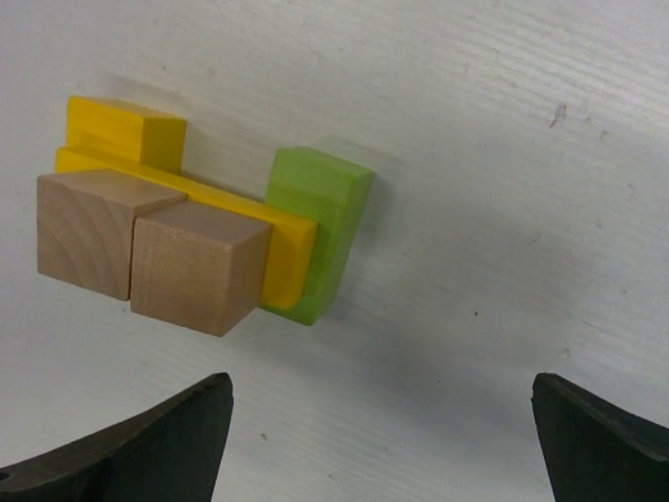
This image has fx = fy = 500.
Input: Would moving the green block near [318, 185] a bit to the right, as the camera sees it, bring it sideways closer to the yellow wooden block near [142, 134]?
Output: no
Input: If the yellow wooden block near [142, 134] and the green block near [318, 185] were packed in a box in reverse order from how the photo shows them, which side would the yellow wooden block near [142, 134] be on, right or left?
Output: right
